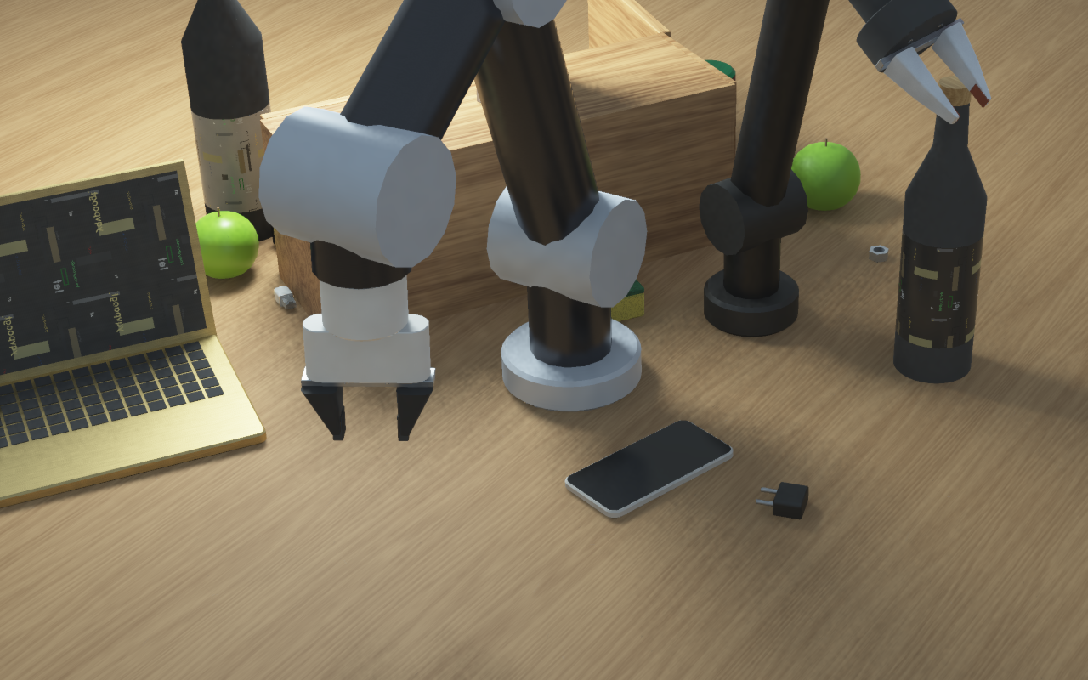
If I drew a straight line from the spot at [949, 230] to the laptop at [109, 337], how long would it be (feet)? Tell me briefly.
Approximately 2.7 feet.
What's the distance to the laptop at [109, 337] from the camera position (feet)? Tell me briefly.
The camera is 6.2 feet from the laptop at [109, 337].
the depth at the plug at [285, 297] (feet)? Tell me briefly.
Looks like 6.5 feet.
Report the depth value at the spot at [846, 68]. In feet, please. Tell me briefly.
Maybe 8.2 feet.
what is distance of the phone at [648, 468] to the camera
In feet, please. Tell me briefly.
5.5 feet or so.
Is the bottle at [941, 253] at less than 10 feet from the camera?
yes
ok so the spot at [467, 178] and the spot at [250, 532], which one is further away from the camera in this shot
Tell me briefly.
The spot at [467, 178] is further.
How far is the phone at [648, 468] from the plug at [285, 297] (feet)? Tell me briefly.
Estimated: 1.6 feet.
